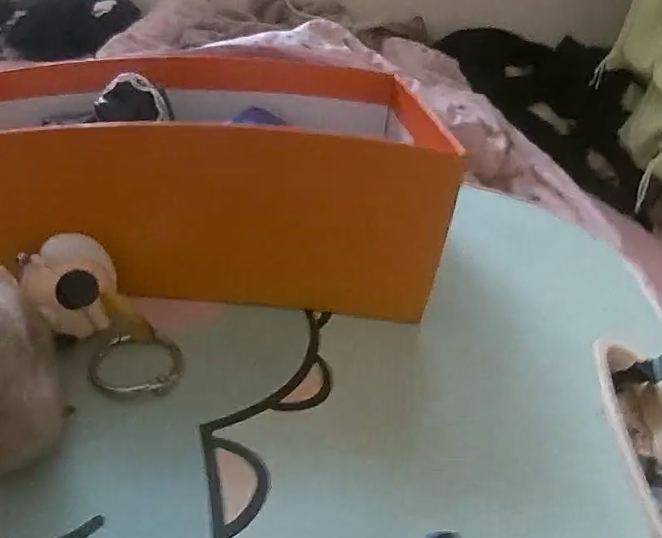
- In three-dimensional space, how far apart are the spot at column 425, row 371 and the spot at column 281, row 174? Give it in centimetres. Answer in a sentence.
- It's about 8 cm.
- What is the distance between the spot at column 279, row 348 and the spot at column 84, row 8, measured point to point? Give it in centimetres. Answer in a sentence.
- I get 137 cm.
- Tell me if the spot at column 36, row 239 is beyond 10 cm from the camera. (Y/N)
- Y.
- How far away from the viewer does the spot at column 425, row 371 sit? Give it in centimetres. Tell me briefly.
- About 17 cm from the camera.
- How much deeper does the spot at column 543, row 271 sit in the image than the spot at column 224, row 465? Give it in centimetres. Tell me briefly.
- About 13 cm.
